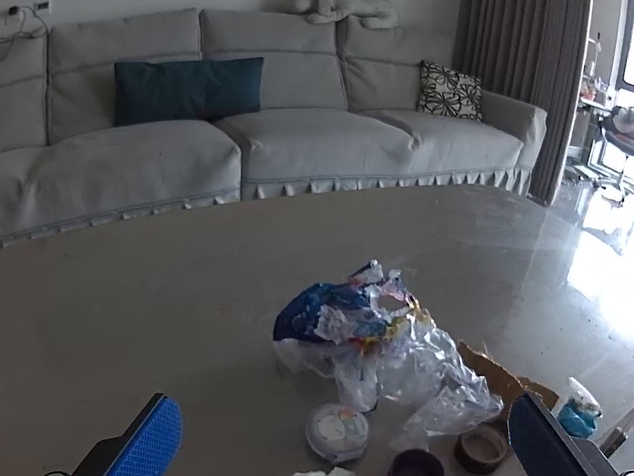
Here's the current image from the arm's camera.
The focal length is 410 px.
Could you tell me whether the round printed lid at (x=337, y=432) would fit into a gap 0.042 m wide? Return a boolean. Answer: False
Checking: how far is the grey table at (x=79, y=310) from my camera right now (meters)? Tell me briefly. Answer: It's about 0.431 m away.
